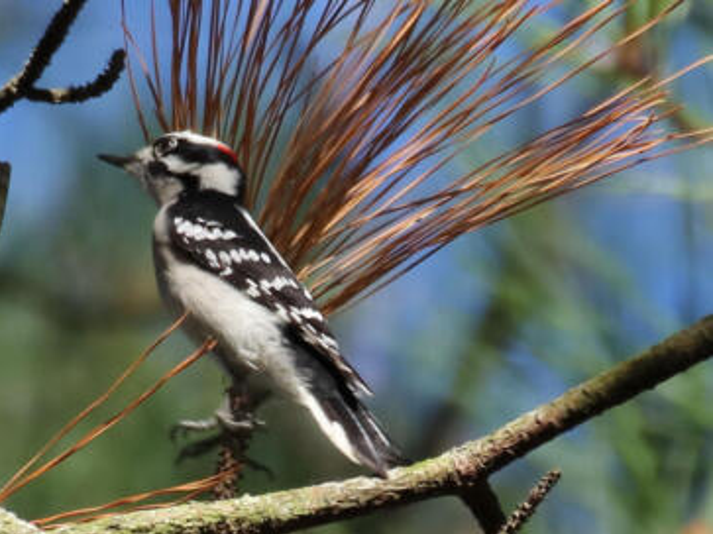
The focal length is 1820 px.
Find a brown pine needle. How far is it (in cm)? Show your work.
Pixel: (112, 419)
Edges: (8, 495), (213, 342)
Span in pixels = sqrt((213 - 8)^2 + (495 - 342)^2) = 256 px
True span ≈ 8.9 cm
Distance from the camera = focal length * true span / span in pixels = 1820 * 8.9 / 256 = 63.3 cm
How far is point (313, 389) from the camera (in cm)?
81.0
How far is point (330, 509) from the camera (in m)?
0.560
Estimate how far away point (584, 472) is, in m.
0.859
